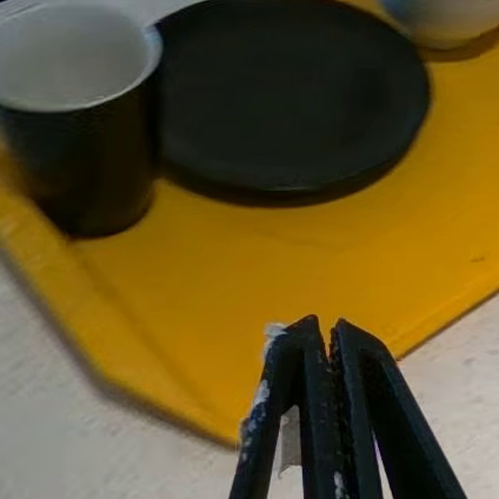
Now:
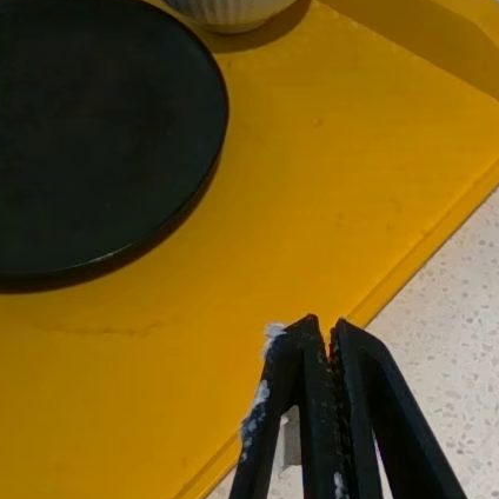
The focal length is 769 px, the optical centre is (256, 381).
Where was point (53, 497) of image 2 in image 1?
[258, 352]
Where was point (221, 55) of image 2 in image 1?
[429, 64]
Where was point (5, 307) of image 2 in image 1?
[233, 216]
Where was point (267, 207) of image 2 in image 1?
[451, 178]
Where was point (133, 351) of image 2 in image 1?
[332, 262]
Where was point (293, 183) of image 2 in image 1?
[475, 163]
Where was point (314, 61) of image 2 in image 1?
out of view
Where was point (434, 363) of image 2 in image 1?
out of view
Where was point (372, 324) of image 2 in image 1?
out of view
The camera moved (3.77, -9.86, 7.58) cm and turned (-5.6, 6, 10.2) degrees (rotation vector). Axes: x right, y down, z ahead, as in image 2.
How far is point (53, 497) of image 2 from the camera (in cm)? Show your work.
Match in image 1: (258, 352)
Lens distortion: small
Without the rotation = (258, 352) rotated by (5.6, -6, -10.2) degrees = (165, 283)
Shift in y = 283 − 497 = -214 px
Pixels from centre = 283 − 381 = -98 px
Depth = (focal length × move down − pixels from centre × move ahead) ÷ shift = (769 × (-9.86) − (-98) × 7.58) ÷ (-214) = (-7582.34 − (-742.84)) ÷ (-214) = -6839.5 ÷ (-214) = 32.0 cm
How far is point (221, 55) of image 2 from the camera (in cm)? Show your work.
Match in image 1: (429, 64)
Lens distortion: small
Without the rotation = (429, 64) rotated by (5.6, -6, -10.2) degrees = (285, -42)
Shift in y = -42 − 55 = -97 px
Pixels from centre = -42 − 381 = -423 px
Depth = (focal length × move down − pixels from centre × move ahead) ÷ shift = (769 × (-9.86) − (-423) × 7.58) ÷ (-97) = (-7582.34 − (-3206.34)) ÷ (-97) = -4376 ÷ (-97) = 45.1 cm
